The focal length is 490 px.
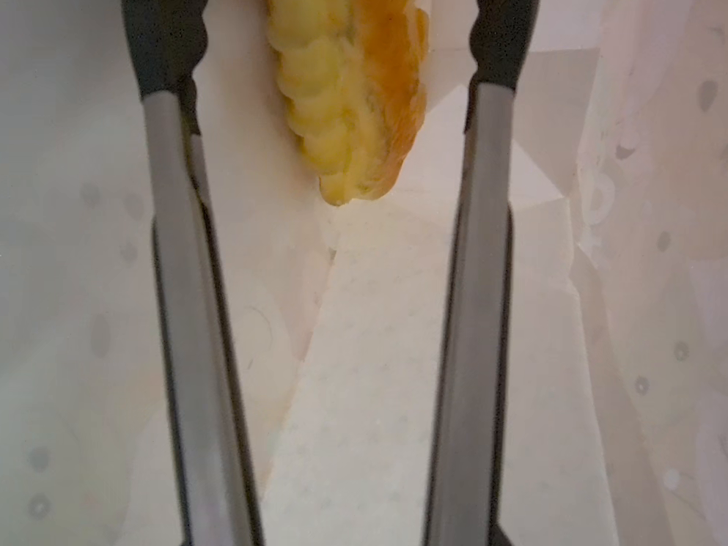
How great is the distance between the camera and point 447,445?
2.86 inches

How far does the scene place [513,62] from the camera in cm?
8.8

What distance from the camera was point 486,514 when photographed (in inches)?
2.78

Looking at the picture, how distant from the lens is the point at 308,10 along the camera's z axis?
0.151 m

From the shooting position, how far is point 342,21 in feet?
0.521

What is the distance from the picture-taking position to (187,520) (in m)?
0.069

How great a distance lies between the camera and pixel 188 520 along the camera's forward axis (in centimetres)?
6.9

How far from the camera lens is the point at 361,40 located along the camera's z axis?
0.549ft
